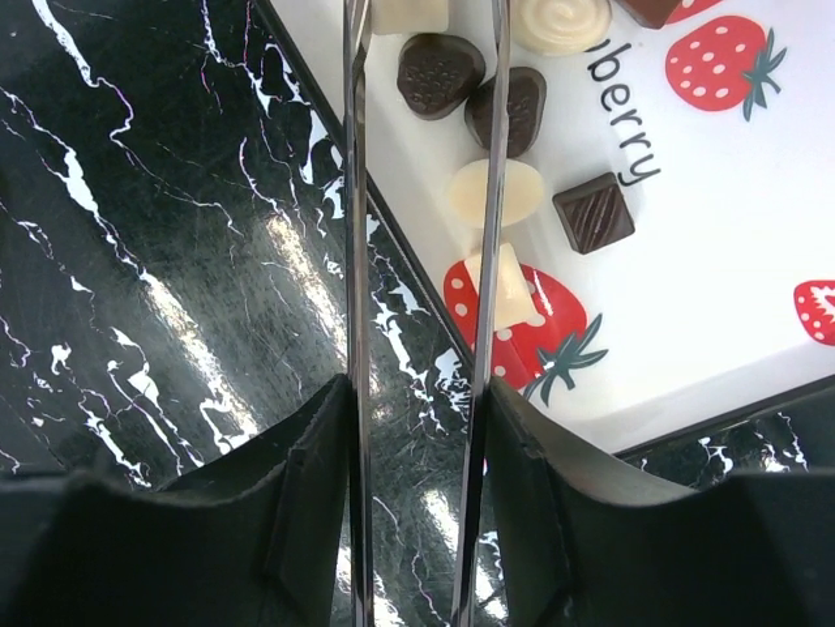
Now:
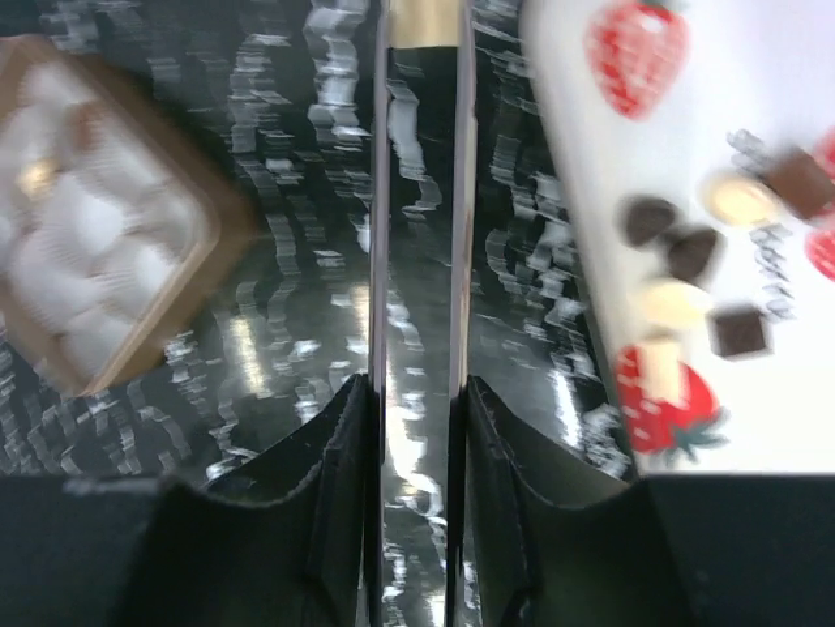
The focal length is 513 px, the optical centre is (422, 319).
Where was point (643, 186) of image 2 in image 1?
[424, 22]
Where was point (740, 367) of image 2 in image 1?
[604, 258]
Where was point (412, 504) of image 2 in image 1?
hidden
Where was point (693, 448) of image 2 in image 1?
[570, 372]
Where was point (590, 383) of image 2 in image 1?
[424, 321]
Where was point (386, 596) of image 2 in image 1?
hidden
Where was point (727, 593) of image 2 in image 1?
on the gripper
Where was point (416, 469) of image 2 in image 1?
hidden
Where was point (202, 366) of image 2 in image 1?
out of view
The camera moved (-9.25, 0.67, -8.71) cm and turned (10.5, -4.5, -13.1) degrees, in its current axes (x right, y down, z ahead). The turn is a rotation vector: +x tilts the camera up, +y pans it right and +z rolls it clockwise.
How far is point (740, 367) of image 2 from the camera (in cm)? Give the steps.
Match in image 1: (604, 258)
Lens distortion: small
With the camera's turn undone = (604, 258) rotated by (-10.5, 4.5, 13.1) degrees = (650, 400)
Shift in x = 650 - 740 = -90 px
Pixels from centre = 650 - 422 = 228 px
Depth = (focal length × move right - pixels from centre × move ahead) / shift = (513 × (-9.25) - 228 × (-8.71)) / (-90) = (-4745.25 - (-1985.88)) / (-90) = -2759.37 / (-90) = 30.7 cm
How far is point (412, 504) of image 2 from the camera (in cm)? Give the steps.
Match in image 1: hidden, so can't triangulate
Depth by eye ≈ 38.6 cm
